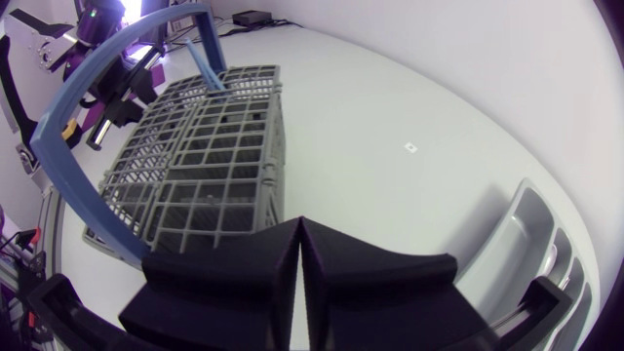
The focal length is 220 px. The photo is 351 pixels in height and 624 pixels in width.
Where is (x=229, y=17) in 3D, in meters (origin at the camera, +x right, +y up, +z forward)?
(-0.566, 1.137, 1.368)

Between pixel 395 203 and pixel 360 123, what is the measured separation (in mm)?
151

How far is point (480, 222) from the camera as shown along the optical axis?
21.3 centimetres

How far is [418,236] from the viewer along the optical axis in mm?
214

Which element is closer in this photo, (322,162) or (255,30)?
(322,162)

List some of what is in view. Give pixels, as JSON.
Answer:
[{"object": "organizer", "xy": [531, 234]}, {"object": "basket", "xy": [195, 155]}]

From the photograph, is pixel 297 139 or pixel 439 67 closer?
pixel 297 139

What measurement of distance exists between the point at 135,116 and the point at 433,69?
2.008 feet

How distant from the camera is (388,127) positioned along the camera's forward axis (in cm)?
33.7

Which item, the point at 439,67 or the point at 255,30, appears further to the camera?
the point at 255,30

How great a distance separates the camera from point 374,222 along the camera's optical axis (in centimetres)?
23.2

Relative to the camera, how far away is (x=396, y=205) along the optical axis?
24.4 cm

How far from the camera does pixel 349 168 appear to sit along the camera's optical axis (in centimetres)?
28.5

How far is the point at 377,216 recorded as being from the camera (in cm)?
23.6

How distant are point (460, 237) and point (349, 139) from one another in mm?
207

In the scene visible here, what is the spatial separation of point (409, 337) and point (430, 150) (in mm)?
328

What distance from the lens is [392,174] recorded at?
275mm

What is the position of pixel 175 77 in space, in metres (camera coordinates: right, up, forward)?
(-0.379, 0.258, 0.542)
